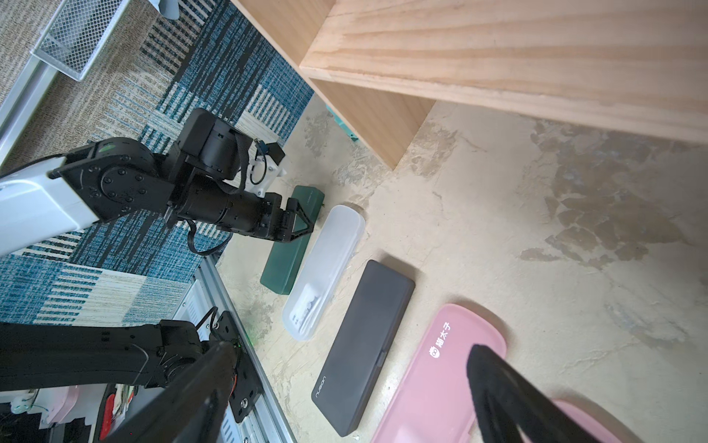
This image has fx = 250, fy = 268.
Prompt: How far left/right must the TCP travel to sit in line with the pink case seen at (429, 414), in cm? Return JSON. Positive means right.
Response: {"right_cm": 8.2}

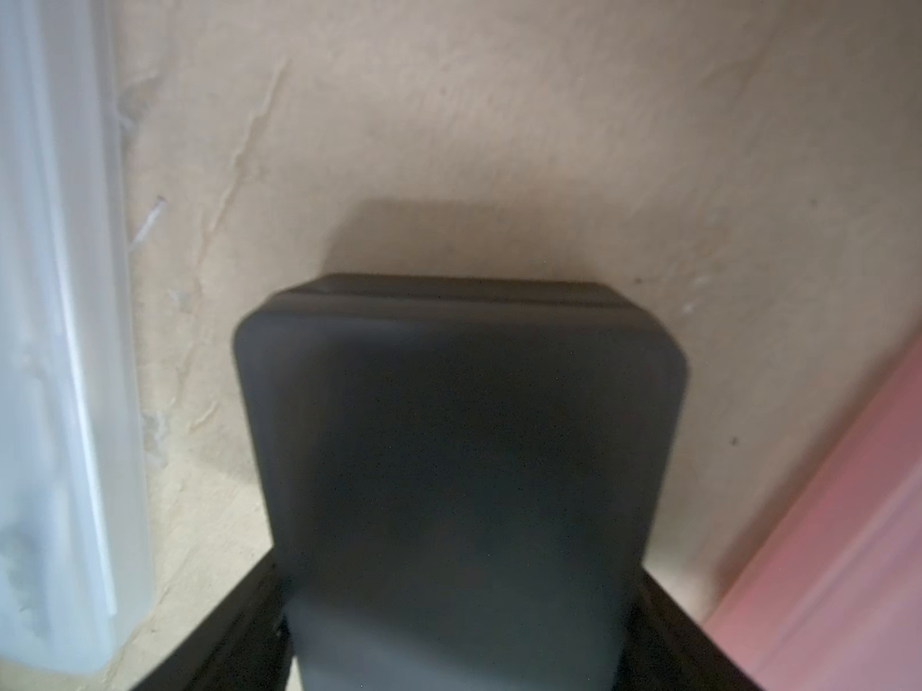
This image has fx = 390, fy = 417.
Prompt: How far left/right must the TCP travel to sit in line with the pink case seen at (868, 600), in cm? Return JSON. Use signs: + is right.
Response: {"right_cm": 7.6}

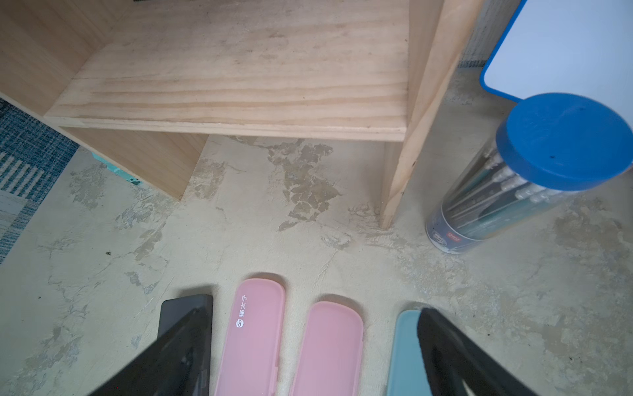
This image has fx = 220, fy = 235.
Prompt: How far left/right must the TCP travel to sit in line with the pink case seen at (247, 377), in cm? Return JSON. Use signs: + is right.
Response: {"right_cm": -8.5}

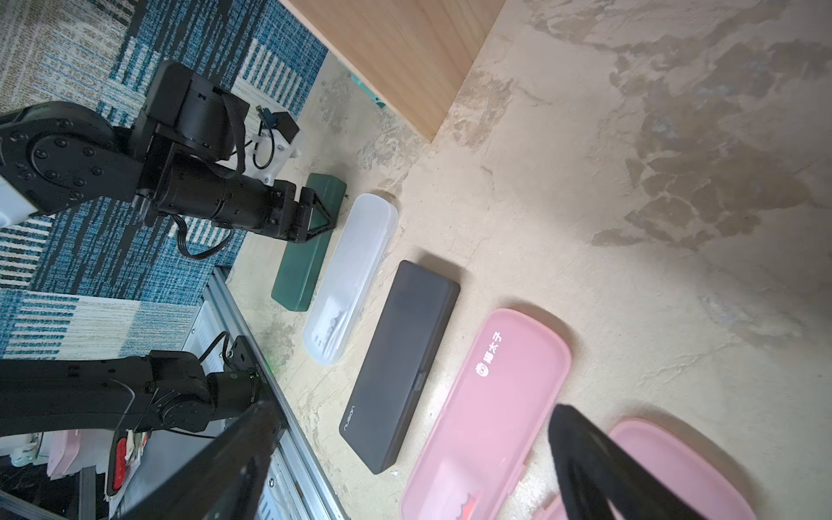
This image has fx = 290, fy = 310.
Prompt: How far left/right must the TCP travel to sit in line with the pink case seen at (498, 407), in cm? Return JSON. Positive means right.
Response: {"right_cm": 7.1}

